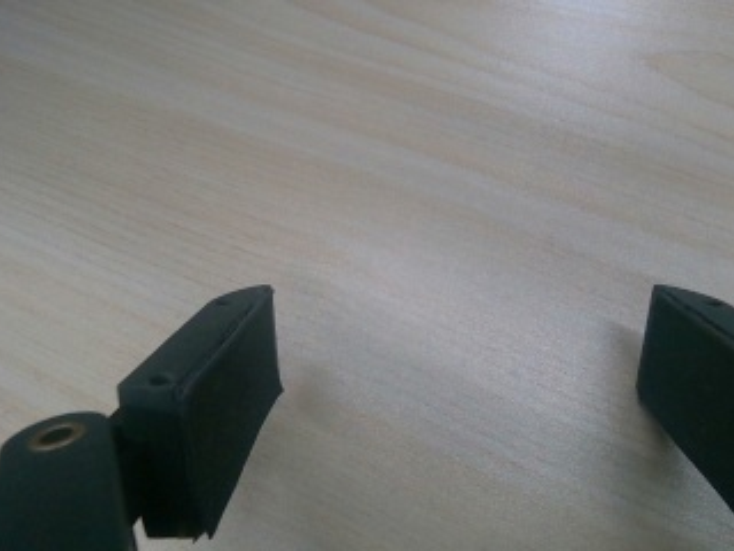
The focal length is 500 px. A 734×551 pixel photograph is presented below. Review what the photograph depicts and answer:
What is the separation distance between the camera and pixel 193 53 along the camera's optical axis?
6.26 inches

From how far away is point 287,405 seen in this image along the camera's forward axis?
0.366 ft

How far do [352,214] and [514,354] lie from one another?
5.3 cm

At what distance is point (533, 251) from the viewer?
0.116 metres

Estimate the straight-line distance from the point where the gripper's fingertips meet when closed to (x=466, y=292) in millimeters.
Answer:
6

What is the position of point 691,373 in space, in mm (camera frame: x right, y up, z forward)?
(49, -15, 71)

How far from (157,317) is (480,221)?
0.082 m

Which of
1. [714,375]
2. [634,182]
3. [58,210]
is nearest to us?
[714,375]

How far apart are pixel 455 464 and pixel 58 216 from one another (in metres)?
0.122

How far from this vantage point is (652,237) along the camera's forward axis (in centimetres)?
11.2

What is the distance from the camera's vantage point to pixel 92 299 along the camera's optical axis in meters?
0.130

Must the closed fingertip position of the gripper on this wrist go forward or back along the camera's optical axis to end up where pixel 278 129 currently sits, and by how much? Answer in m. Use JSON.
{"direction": "forward", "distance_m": 0.031}

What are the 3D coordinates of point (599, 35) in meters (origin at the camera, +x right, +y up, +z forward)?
(0.067, 0.069, 0.137)

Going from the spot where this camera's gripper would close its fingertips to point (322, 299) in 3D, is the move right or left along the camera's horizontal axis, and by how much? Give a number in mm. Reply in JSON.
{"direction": "left", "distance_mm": 29}

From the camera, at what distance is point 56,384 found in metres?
0.123

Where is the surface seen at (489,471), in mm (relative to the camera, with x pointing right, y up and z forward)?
(25, -40, 99)

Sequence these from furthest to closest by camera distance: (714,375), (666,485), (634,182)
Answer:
1. (634,182)
2. (666,485)
3. (714,375)

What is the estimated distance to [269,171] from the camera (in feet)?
0.450

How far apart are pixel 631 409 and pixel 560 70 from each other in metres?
0.093

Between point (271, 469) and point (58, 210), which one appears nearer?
point (271, 469)

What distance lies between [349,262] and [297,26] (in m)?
0.083

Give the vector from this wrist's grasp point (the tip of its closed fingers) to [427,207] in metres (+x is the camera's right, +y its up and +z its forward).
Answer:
(-0.004, 0.024, 0.014)

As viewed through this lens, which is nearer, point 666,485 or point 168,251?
point 666,485

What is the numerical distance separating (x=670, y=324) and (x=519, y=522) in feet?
0.160

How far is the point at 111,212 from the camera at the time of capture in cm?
14.0

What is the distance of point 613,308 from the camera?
0.353 feet

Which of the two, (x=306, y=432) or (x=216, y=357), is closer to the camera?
(x=216, y=357)
